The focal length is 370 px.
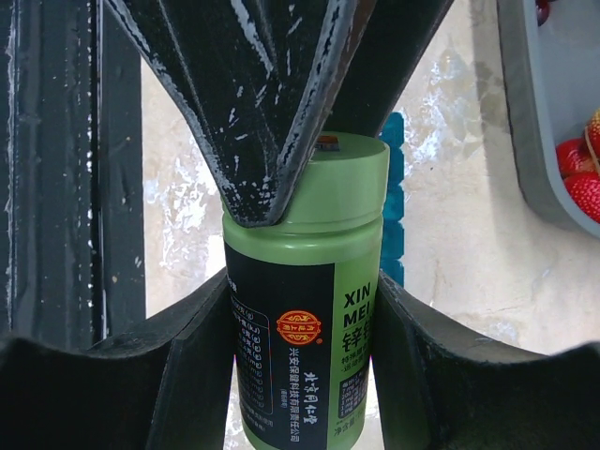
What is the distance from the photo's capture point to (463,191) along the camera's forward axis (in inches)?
11.95

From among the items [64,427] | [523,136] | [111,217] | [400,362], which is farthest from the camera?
[111,217]

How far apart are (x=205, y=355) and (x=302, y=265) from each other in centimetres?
3.4

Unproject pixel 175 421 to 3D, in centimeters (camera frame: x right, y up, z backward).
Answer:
(-2.6, -3.8, -7.4)

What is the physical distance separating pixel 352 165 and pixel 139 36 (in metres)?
0.052

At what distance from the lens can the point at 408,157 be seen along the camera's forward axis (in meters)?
0.306

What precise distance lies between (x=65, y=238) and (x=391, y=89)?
28.9cm

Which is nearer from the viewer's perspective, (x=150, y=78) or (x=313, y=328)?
(x=313, y=328)

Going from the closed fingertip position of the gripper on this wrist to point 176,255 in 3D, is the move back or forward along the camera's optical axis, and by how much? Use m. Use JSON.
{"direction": "forward", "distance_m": 0.147}

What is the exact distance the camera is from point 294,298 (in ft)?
0.326

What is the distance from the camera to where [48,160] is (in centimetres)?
29.9

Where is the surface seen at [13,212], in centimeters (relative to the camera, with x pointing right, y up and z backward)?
(-23.5, 1.5, -29.2)

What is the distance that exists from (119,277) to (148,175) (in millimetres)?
86

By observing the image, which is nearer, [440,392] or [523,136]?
[440,392]

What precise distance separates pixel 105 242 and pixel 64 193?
5.1cm

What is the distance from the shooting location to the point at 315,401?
0.371ft

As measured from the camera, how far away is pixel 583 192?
0.810 feet

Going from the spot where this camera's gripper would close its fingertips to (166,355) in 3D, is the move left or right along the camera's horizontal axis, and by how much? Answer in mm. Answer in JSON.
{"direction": "left", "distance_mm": 25}

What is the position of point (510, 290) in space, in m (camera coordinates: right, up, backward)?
(0.164, -0.048, -0.295)

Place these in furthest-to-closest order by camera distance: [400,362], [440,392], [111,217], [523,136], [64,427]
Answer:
[111,217] → [523,136] → [400,362] → [440,392] → [64,427]

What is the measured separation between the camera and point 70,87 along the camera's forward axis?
307mm

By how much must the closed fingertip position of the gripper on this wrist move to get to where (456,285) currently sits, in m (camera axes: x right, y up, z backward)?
(0.121, -0.026, -0.146)

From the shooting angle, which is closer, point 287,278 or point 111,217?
point 287,278

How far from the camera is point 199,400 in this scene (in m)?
0.088

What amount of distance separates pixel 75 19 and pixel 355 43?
35.9 centimetres

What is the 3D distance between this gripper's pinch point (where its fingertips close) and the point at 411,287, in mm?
170

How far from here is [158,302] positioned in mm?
292
